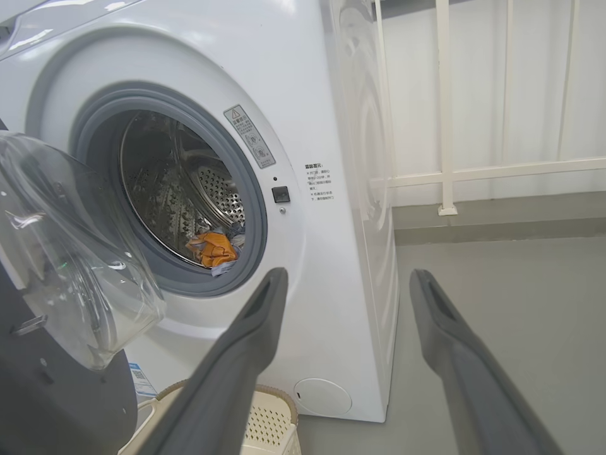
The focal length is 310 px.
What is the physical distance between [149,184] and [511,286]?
3.307 ft

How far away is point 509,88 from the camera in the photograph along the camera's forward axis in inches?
42.15

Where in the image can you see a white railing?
(536, 167)

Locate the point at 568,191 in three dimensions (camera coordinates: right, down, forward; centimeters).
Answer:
(108.2, -15.5, 115.2)

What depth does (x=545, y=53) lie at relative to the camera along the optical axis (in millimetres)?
1006

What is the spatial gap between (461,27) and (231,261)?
1163 millimetres

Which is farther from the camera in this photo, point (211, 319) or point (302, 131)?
point (211, 319)

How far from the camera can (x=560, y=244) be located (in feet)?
3.176

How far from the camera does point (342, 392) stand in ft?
1.724

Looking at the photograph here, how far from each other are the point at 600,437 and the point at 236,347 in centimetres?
68.4

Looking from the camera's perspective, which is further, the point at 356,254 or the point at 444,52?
the point at 444,52

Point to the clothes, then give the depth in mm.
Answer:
(212,248), 624 mm

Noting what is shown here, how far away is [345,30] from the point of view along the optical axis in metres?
0.407

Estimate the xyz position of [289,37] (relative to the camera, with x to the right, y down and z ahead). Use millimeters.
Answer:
(-14, -195, 336)

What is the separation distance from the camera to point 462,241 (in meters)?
1.132

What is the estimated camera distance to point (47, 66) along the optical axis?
0.456 meters

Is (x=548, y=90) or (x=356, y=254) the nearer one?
(x=356, y=254)

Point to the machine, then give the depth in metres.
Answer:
[340, 95], 0.363 metres

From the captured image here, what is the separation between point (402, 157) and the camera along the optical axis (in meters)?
1.306

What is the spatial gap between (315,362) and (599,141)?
129.2 centimetres
